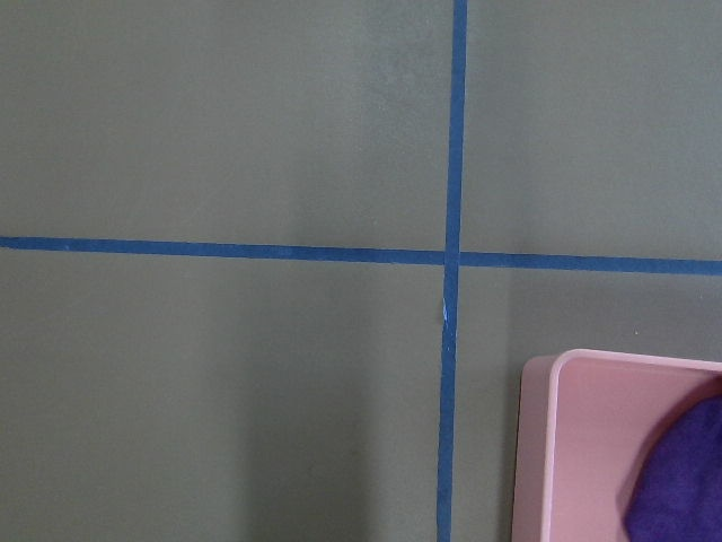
Depth reading at the point at column 348, row 44 in inches?
=> Around 15.6 inches.
Depth reading at the point at column 91, row 492 in inches?
=> Around 14.8 inches.
Depth reading at the point at column 658, row 425 in inches?
=> Around 13.8 inches.
Depth reading at the point at column 477, row 202 in inches?
=> Around 14.8 inches.
Depth reading at the point at column 450, row 164 in inches?
=> Around 15.0 inches.
Depth reading at the point at column 538, row 369 in inches?
=> Around 12.0 inches.
How far away from the viewer does the point at column 131, row 95 sit in inches?
=> Close to 15.9 inches.
Measure how far the point at column 91, row 492 and the point at column 131, row 95 are from each other. (Unit: inches)
=> About 11.8 inches.
